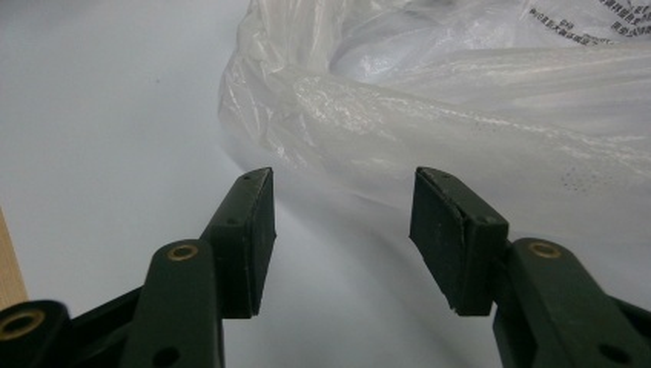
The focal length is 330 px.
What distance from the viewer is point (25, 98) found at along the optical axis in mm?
231

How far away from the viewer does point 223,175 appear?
0.166 m

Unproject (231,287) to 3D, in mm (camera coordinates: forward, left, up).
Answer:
(73, 20, -23)

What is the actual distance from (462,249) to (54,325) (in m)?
0.075

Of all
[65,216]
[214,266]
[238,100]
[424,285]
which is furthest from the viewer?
[65,216]

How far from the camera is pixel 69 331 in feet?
0.188

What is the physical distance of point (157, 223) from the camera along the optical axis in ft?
0.531

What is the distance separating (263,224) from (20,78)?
275mm

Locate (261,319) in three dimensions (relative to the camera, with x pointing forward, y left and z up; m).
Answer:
(0.132, 0.025, -0.054)

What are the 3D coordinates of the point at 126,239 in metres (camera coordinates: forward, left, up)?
(0.161, 0.096, -0.027)

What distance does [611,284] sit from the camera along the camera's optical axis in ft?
0.376

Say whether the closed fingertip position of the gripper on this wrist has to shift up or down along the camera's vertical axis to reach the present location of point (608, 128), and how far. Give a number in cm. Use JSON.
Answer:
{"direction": "up", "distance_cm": 3.0}

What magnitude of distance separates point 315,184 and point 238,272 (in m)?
0.086

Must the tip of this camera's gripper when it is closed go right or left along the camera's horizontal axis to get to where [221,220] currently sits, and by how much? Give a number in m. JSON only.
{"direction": "left", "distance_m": 0.031}

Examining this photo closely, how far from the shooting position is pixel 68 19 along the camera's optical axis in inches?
10.56

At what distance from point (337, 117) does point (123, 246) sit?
12.1cm

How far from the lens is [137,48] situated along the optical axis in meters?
0.230

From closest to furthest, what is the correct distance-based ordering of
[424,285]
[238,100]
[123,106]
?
1. [424,285]
2. [238,100]
3. [123,106]

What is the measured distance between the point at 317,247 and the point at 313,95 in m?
0.062

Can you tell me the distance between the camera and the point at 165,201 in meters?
0.167

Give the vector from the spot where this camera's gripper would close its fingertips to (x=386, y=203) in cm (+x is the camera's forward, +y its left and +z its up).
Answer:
(2.1, -1.6, -0.1)

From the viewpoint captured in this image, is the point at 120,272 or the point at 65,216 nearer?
the point at 120,272

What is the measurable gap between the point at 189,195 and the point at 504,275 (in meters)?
0.143

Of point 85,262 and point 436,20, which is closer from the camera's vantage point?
point 85,262

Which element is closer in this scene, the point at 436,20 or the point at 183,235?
the point at 183,235

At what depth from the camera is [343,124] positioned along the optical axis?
0.121 m

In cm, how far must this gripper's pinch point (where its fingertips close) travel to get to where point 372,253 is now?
3.3
